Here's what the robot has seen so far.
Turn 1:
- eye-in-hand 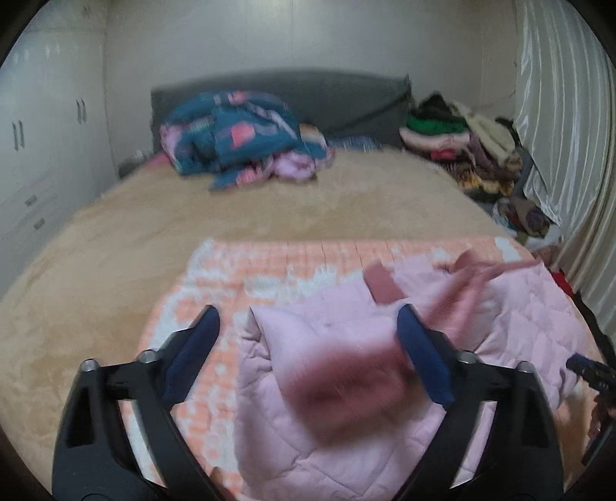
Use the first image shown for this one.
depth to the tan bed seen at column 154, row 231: 0.63m
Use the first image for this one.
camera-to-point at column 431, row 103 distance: 1.43m
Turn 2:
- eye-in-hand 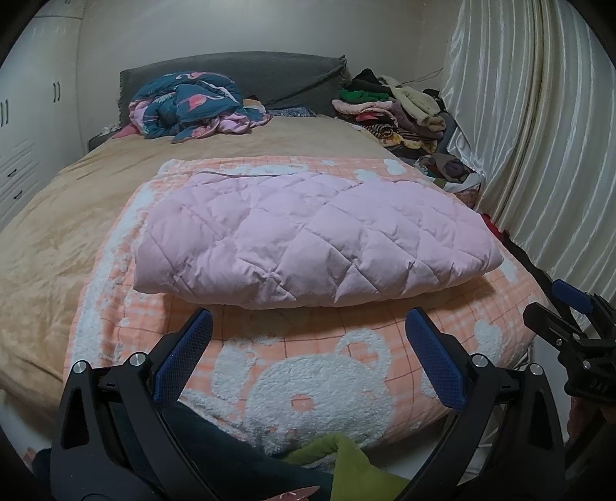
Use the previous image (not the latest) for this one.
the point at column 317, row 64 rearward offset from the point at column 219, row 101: 0.46m
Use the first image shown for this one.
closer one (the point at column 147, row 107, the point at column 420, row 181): the point at column 420, row 181
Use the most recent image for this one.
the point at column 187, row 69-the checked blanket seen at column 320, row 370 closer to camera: the checked blanket seen at column 320, row 370
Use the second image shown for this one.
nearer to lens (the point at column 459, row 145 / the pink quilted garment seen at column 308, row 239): the pink quilted garment seen at column 308, row 239
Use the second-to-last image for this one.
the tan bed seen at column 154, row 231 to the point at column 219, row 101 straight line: 0.89m
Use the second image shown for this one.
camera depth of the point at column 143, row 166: 0.73m
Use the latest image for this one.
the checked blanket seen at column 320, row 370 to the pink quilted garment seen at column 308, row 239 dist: 0.16m
